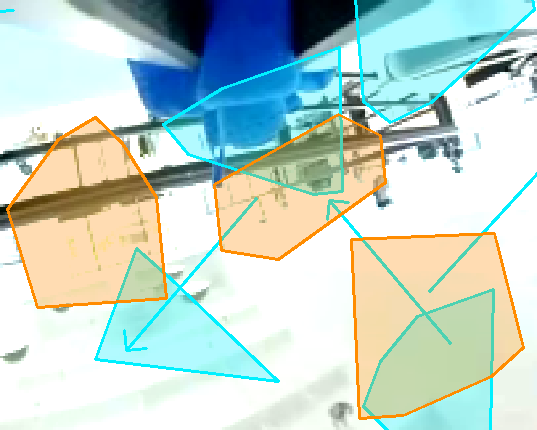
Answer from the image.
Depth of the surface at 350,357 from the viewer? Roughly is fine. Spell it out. Twelve feet
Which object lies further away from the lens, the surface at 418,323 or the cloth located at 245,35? The surface at 418,323
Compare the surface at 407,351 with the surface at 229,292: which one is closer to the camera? The surface at 407,351
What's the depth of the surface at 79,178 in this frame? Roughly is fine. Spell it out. Twenty-two feet
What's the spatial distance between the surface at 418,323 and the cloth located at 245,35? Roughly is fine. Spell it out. Ten feet
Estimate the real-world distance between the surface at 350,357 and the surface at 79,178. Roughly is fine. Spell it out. Twenty-six feet
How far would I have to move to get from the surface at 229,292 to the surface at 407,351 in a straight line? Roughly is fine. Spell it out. Fifteen feet
